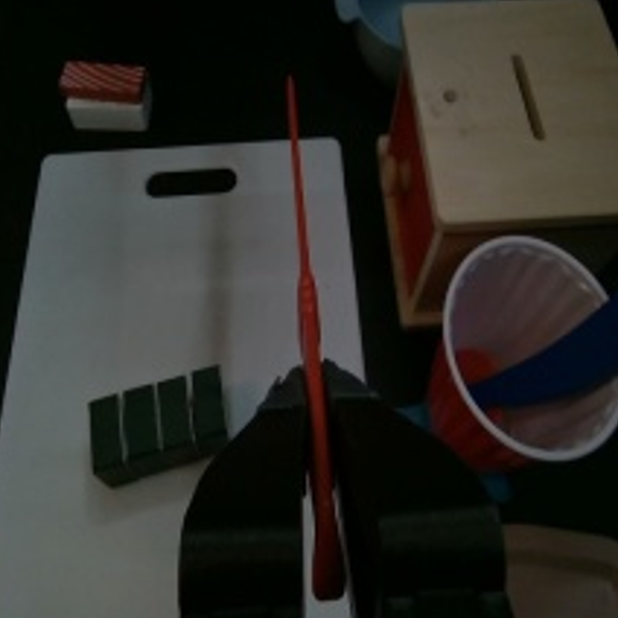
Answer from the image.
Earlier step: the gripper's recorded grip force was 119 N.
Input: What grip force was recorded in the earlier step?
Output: 119 N
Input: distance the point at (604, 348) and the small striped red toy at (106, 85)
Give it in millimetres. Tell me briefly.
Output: approx 423 millimeters
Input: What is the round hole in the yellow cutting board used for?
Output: The board is white, and its hole is an elongated slot, likely a handle.
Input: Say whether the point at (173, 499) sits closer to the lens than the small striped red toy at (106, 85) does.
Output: yes
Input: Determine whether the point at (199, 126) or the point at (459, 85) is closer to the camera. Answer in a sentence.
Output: The point at (459, 85) is in front.
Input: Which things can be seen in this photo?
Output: A white cutting board, a green sliced block, a red and white block, a thin red utensil, a wooden box with a slot, and a cup with a blue item in it.
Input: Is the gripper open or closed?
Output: Closed, on a thin red object.
